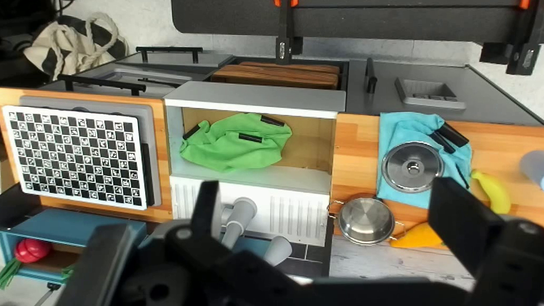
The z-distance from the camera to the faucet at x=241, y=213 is 28.7 inches.
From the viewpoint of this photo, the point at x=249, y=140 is 31.3 inches away.
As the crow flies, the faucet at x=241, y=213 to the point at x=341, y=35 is 14.9 inches.
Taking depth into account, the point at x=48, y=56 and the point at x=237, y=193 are 39.1 inches apart.
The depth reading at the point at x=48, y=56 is 52.4 inches.
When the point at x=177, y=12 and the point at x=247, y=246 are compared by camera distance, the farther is the point at x=247, y=246.
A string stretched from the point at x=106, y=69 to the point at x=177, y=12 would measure 21.5 inches.
